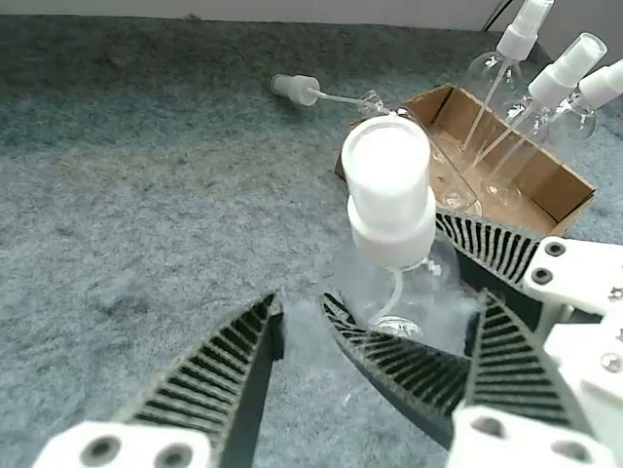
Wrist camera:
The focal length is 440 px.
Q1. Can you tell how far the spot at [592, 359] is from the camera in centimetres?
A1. Approx. 9.8 centimetres.

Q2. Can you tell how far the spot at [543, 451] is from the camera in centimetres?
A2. Approx. 7.0 centimetres.

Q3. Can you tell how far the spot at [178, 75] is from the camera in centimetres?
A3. Approx. 36.8 centimetres.

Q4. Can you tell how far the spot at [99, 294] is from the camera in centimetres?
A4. Approx. 23.5 centimetres.

